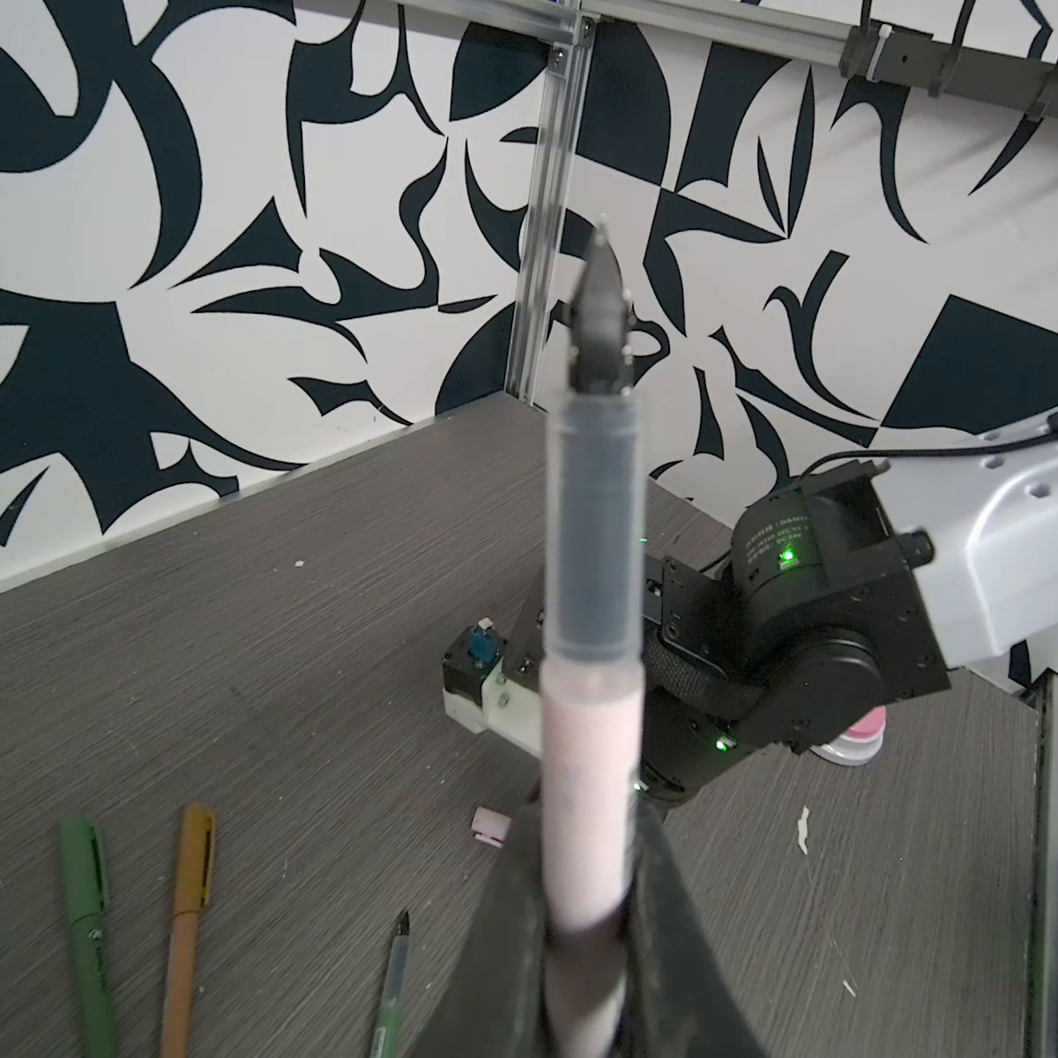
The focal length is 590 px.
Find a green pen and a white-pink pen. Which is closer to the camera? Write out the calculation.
Green pen: pixel (78, 835), depth ≈ 32.9 cm
White-pink pen: pixel (596, 490), depth ≈ 5.7 cm
Comparison: 5.7 < 32.9
Closer: white-pink pen
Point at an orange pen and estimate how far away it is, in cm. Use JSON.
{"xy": [197, 853], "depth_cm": 33.4}
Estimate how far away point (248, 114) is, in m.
0.473
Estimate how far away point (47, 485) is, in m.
0.475
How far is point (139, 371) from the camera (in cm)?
49.4
